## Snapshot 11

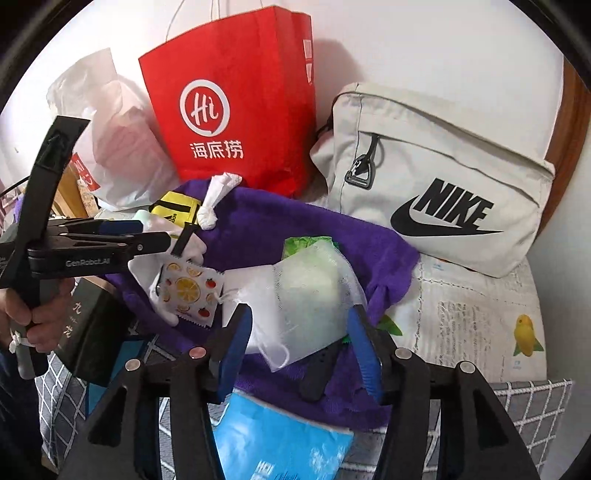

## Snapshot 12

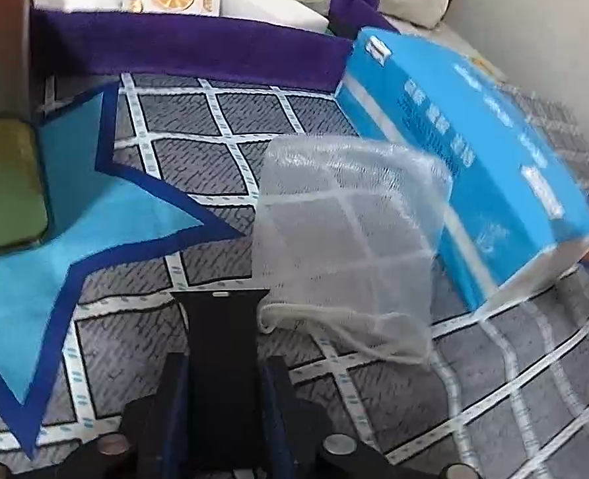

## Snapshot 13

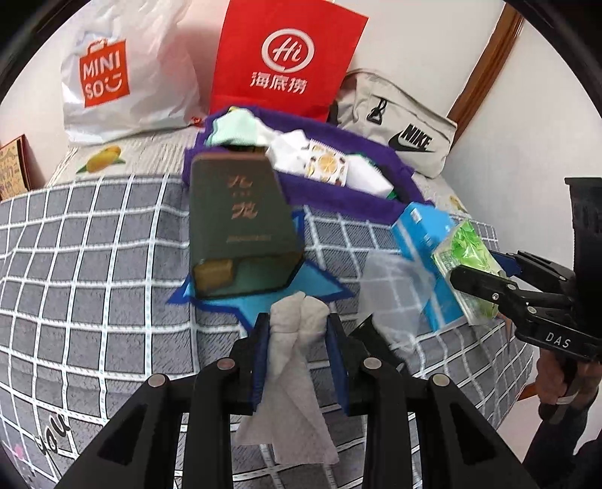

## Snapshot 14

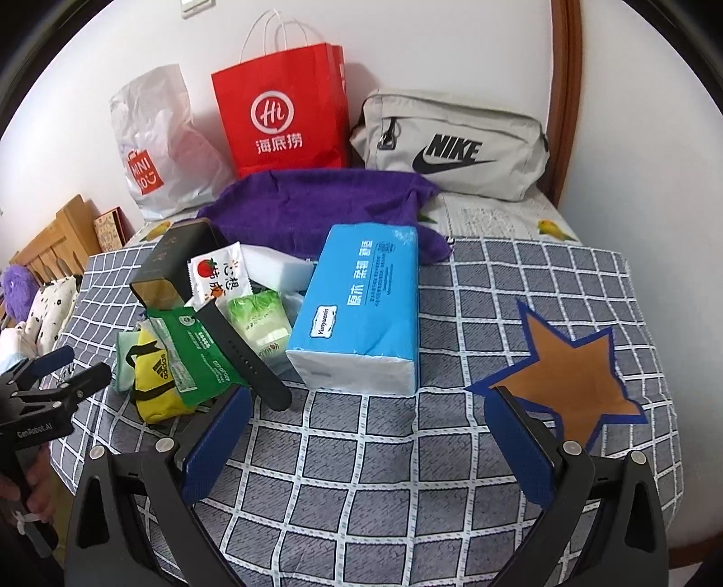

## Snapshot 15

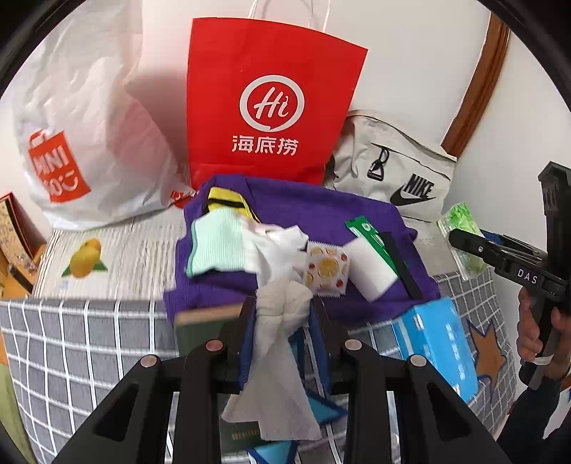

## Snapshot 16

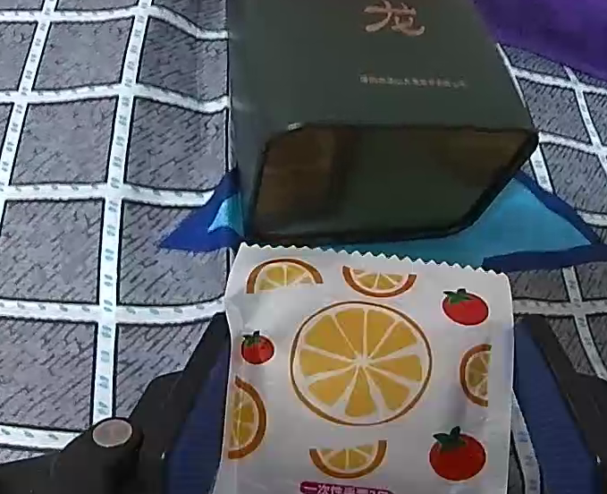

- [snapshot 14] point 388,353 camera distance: 17.5 cm
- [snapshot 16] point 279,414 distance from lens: 10.7 cm
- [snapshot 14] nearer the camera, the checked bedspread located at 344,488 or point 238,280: The checked bedspread located at 344,488
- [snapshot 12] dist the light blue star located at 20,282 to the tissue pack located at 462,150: 18.4 cm
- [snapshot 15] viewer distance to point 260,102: 23.8 cm
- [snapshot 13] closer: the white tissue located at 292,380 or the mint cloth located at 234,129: The white tissue
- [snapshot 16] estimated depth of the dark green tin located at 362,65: 13.6 cm
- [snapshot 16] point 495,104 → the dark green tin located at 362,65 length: 3.9 cm
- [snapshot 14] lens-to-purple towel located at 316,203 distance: 42.1 cm
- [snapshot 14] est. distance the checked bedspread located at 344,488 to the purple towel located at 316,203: 39.5 cm
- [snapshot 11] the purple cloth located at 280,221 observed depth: 29.4 cm
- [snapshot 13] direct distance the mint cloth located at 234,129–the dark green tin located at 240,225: 15.8 cm
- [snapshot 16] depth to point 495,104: 14.1 cm
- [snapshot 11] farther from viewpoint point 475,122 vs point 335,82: Point 335,82
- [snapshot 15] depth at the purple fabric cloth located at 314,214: 35.1 cm
